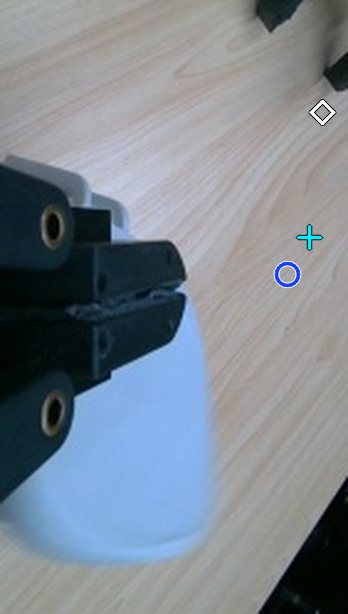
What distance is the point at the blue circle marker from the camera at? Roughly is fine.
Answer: 43 centimeters.
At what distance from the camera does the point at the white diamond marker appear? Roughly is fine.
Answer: 41 centimeters.
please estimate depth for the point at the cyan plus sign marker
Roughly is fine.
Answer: 44 centimeters.
